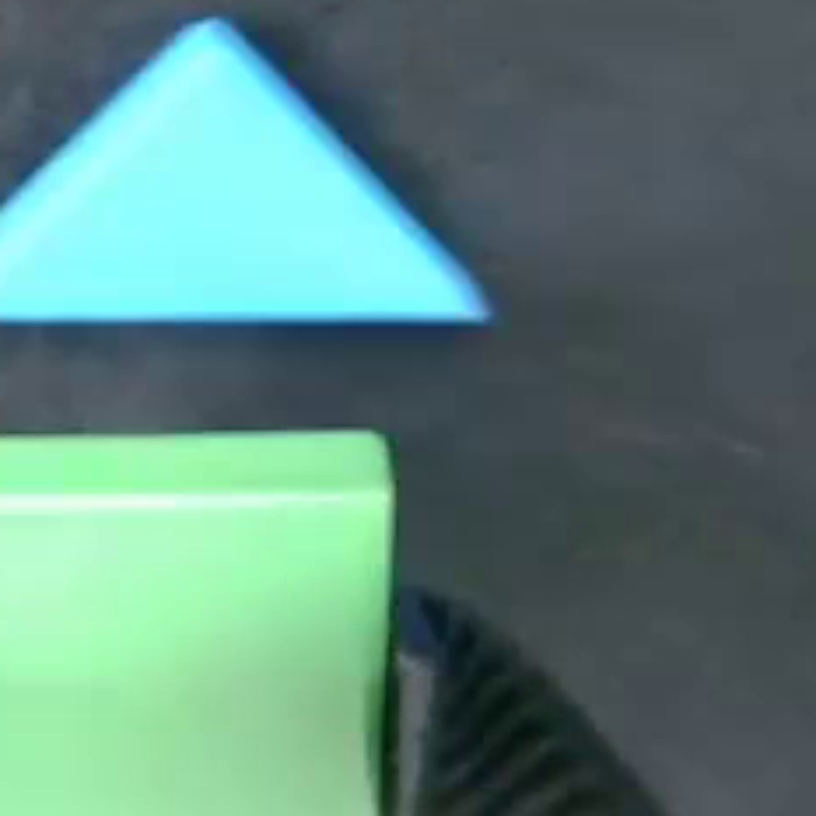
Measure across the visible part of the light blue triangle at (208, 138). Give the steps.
Real span: about 2.7 cm
Edge pixels: (208, 19), (208, 323)
Apparent span = 323 - 19 = 304 px
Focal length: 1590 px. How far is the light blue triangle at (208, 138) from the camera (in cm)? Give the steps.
Distance = focal length * real span / apparent span = 1590 * 2.7 / 304 = 14.1 cm
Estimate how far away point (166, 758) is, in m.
0.126
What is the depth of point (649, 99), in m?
0.146
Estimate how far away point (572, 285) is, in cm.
15.4
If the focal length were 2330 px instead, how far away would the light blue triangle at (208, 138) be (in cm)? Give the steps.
Distance = focal length * real span / apparent span = 2330 * 2.7 / 304 = 20.7 cm
